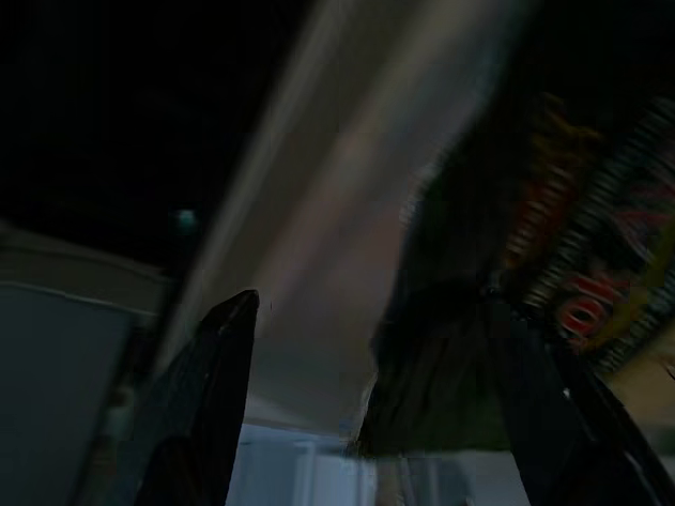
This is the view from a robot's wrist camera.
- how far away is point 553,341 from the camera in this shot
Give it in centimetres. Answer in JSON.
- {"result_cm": 8.1}
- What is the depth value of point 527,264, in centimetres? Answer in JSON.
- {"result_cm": 10.5}
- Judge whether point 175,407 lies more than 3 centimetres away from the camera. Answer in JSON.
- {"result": true}
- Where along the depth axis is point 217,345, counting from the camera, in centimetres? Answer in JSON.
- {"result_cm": 8.0}
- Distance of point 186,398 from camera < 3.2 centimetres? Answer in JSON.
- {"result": false}
